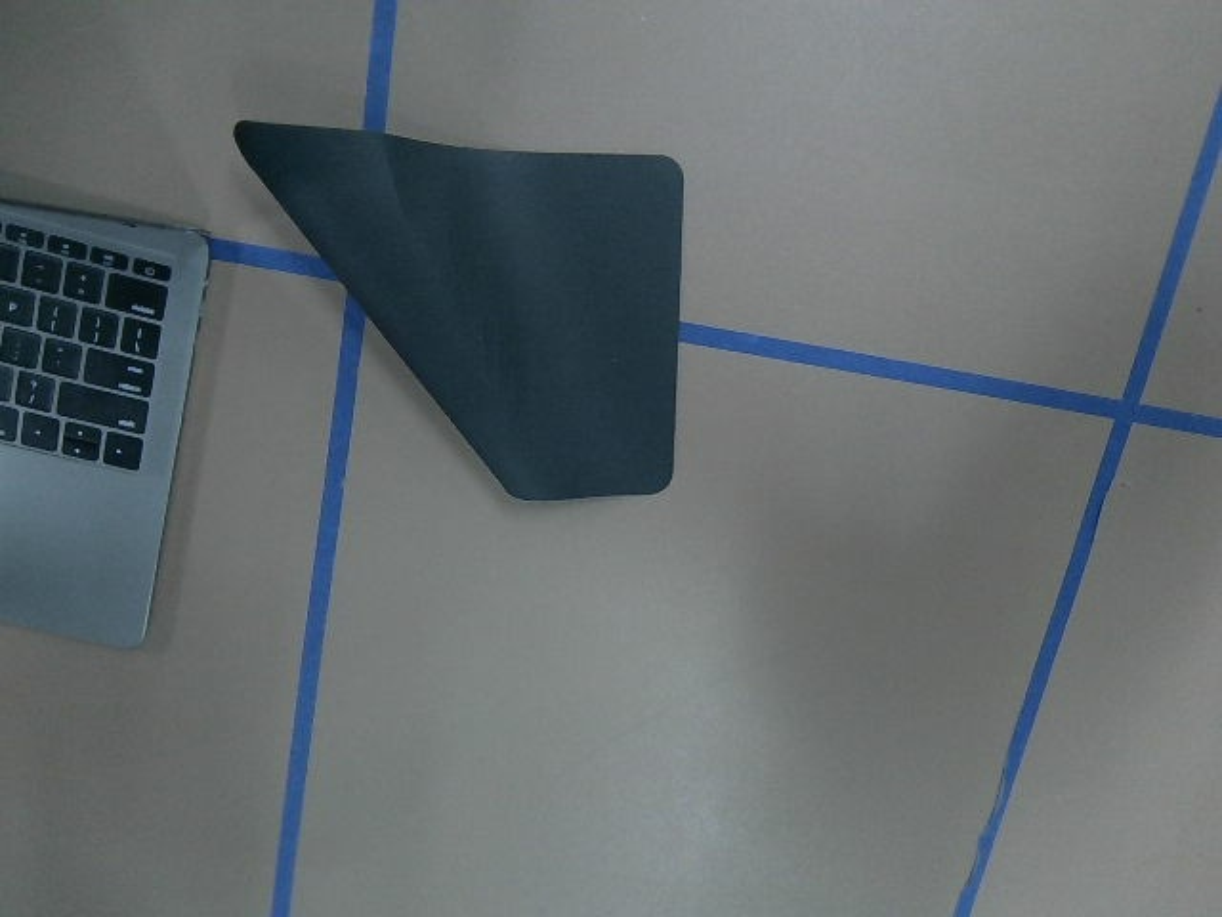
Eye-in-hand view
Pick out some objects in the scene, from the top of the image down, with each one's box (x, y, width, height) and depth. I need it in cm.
black mouse pad: [235, 122, 447, 379], 41.8 cm
gray laptop: [0, 201, 210, 445], 40.8 cm

